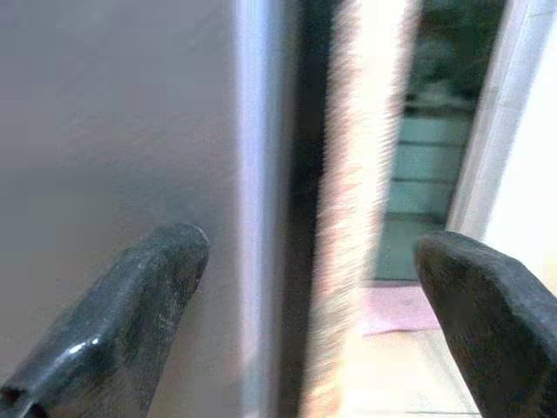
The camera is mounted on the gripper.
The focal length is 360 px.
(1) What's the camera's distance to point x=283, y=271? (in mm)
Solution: Approx. 113 mm.
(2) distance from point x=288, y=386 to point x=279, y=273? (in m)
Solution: Approx. 0.050 m.
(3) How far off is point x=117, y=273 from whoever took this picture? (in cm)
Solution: Approx. 6.8 cm.
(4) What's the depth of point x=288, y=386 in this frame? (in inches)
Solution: Approx. 5.3 in.
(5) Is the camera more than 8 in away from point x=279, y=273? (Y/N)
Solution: N.
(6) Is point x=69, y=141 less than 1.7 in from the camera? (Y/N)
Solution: N.
